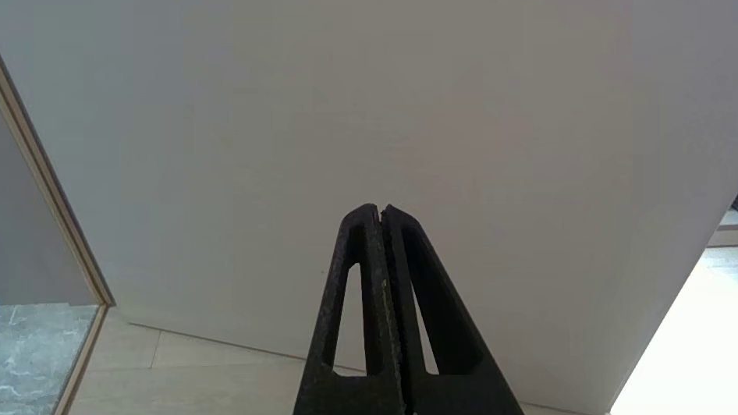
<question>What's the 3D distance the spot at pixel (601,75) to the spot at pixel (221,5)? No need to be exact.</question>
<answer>about 41 cm</answer>
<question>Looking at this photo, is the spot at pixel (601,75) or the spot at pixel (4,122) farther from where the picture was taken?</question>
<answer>the spot at pixel (4,122)</answer>
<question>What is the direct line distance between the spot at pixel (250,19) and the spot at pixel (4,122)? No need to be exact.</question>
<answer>about 48 cm</answer>
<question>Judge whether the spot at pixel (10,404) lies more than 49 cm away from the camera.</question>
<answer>yes</answer>
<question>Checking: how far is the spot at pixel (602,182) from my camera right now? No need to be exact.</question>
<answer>about 61 cm</answer>
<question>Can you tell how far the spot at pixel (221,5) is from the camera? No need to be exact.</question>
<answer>about 58 cm</answer>
